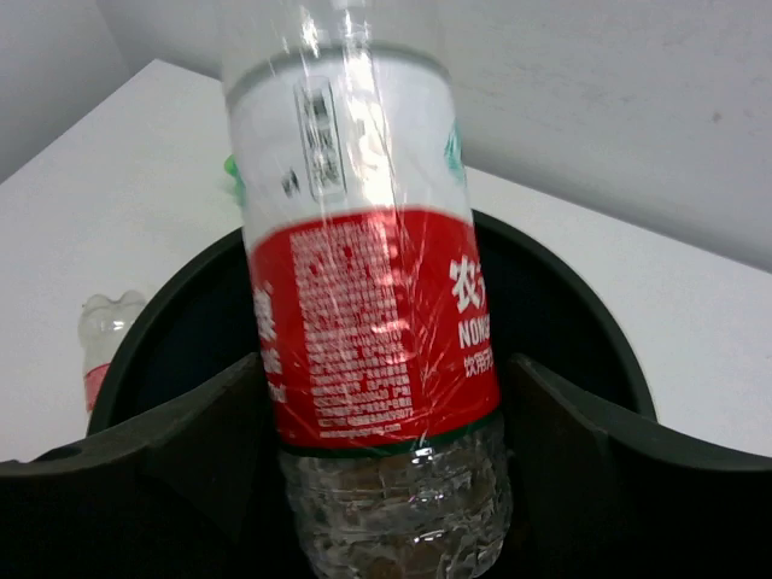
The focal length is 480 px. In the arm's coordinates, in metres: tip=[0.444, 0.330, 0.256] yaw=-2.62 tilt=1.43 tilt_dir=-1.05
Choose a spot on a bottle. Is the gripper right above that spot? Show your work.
Bottle: pixel (368, 314)
Going straight down, the gripper lands at: (385, 364)
Offset right in the image ≈ -0.003 m
Offset up in the image ≈ -0.005 m (measured parallel to the ground, though from here the point appears above the landing spot)
Image right, in the arm's axes = (cos(yaw), sin(yaw)) = (cos(-2.62), sin(-2.62)) = (-0.867, -0.498)
Image up, in the arm's axes = (-sin(yaw), cos(yaw)) = (0.498, -0.867)
Move = offset right × image right + offset up × image up = -0.003 × (-0.867, -0.498) + (-0.005) × (0.498, -0.867) = (0.000, 0.006) m
New position = tip + move = (0.444, 0.330) + (0.000, 0.006) = (0.444, 0.336) m
Distance to move = √(0.000² + 0.006²) = 0.006 m
Lined up (within 0.02 m)? 0.006 < 0.02, so yes
